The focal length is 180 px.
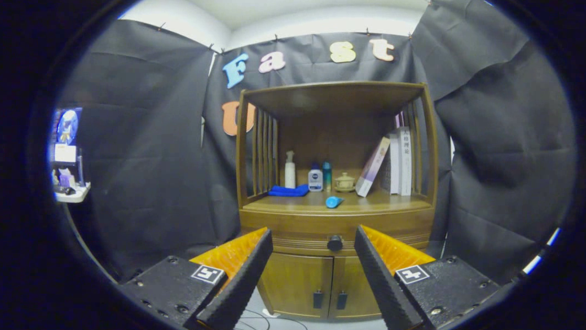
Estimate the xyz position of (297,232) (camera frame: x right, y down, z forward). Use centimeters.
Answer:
(0.8, 20.2, 43.5)

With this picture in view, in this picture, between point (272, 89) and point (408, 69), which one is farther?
point (408, 69)

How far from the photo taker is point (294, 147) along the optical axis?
81.0 cm

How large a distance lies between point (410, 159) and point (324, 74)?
0.970m

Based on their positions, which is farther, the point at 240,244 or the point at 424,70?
the point at 424,70

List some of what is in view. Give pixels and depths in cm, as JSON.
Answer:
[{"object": "countertop", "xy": [299, 205], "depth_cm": 51.6}, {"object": "wooden drawer", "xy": [312, 241], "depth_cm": 42.6}]

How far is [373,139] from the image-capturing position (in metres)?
0.719

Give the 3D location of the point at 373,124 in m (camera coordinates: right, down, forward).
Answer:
(0.355, -0.207, 0.718)

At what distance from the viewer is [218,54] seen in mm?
1261

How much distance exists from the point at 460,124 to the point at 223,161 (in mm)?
1575

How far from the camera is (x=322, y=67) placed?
1.120 meters

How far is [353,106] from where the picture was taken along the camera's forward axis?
59.7 centimetres

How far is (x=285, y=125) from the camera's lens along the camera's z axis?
81.9 centimetres

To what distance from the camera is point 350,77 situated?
1066 millimetres

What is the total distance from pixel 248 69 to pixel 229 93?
291mm

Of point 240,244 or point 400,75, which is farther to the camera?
point 400,75

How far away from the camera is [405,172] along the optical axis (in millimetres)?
509

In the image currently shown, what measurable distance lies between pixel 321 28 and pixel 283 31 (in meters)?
0.400
